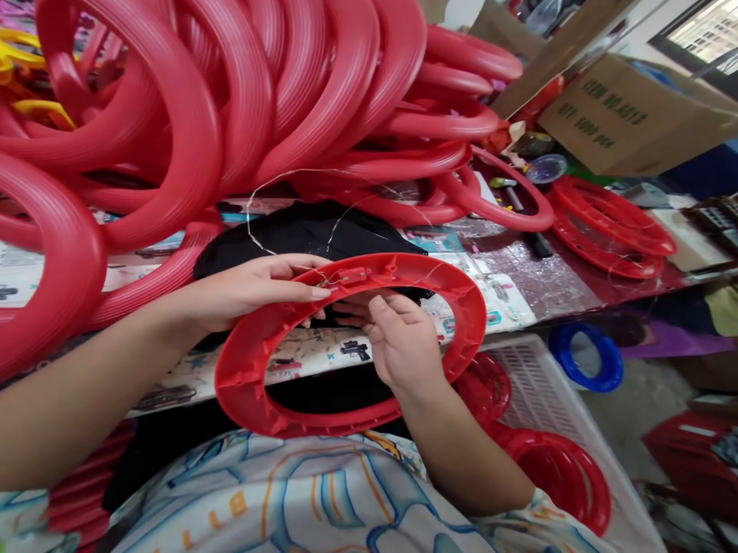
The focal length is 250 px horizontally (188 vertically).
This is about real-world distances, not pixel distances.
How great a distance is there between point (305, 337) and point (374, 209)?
0.794 ft

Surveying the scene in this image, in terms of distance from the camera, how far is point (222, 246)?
26.7 centimetres

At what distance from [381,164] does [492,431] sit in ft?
3.29

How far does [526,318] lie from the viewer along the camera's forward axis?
400 millimetres

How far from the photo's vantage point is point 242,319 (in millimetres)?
179

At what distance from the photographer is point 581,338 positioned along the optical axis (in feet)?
3.94

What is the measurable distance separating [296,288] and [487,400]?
0.87 m

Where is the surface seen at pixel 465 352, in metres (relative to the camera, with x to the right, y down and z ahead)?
(0.116, 0.124, 0.322)

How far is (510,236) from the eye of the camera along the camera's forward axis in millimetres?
485

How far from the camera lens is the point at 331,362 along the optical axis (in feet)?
0.87

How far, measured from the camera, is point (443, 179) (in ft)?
1.32

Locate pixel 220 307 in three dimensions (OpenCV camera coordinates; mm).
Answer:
(-102, 28, 157)

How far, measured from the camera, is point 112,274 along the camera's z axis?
0.23m

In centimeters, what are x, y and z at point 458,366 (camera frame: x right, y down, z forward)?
(10.7, 14.6, 32.1)

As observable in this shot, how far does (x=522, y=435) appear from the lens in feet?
2.64

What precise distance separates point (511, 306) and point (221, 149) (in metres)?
0.45

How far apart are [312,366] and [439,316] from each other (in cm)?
18.4
